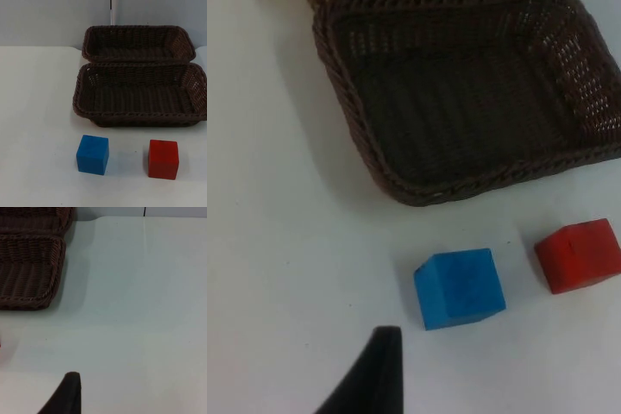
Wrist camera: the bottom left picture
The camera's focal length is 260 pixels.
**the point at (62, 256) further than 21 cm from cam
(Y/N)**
Y

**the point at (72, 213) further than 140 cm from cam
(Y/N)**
N

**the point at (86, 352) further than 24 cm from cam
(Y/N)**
Y

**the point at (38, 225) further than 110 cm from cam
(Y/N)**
N

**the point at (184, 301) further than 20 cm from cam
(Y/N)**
Y

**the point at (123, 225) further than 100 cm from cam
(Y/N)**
N

